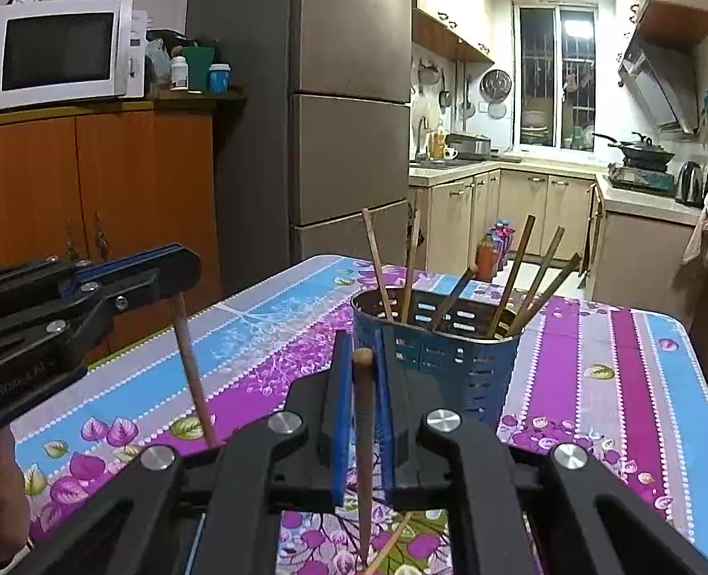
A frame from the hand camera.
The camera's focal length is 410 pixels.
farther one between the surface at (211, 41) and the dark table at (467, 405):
No dark table in view
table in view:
Yes
